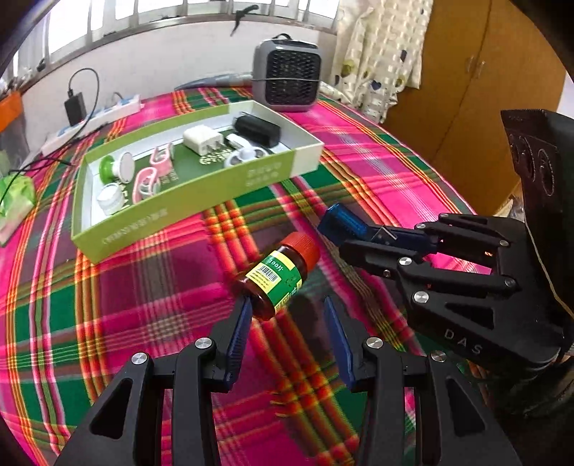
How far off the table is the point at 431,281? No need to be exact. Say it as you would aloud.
Six centimetres
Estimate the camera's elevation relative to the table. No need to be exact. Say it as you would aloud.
Thirteen centimetres
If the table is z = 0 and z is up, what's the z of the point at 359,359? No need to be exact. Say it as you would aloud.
Six centimetres
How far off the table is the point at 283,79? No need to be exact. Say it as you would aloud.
Six centimetres
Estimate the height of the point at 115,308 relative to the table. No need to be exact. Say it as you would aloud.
Zero centimetres
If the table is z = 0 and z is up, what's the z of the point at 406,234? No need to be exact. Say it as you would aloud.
Five centimetres
